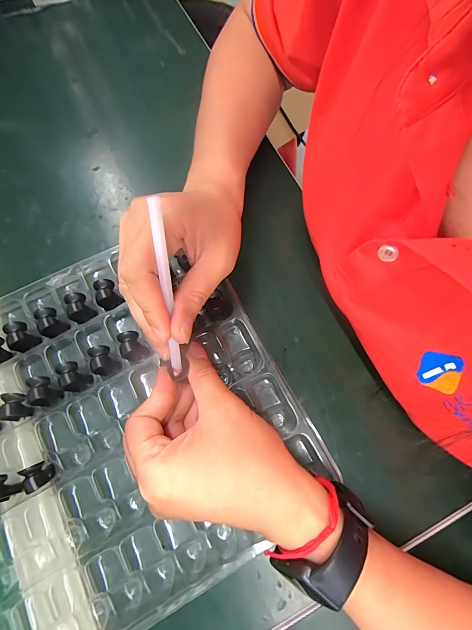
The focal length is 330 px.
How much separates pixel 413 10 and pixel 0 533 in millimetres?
399

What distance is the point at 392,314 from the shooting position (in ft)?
0.705

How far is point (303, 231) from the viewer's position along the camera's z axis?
1.074 ft

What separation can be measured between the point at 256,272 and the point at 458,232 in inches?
6.68

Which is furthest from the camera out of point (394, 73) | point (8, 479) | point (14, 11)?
point (14, 11)

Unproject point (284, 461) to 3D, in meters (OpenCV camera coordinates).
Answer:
(0.026, 0.077, 0.173)

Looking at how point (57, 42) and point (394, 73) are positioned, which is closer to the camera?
point (394, 73)

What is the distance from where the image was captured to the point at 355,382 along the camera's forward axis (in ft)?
0.890

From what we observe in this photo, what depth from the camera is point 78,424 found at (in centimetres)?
24.6

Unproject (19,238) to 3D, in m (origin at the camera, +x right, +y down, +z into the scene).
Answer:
(-0.208, -0.073, 0.315)

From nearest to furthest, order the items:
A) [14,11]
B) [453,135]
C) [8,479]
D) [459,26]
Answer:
[459,26] → [453,135] → [8,479] → [14,11]

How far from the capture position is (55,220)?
0.318 meters

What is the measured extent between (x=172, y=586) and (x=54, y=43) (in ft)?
2.027

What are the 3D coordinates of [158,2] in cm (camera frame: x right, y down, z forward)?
(-10.6, -42.5, 44.7)

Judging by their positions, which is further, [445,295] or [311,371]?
[311,371]

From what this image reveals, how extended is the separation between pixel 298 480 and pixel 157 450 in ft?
0.249

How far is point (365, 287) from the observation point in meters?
0.227

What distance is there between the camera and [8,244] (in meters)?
0.312

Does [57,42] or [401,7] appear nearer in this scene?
[401,7]

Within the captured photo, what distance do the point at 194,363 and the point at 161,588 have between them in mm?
159

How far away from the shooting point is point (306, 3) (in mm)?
213

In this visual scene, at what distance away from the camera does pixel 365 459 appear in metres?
0.256

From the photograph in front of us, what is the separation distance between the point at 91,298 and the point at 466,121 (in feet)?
0.874
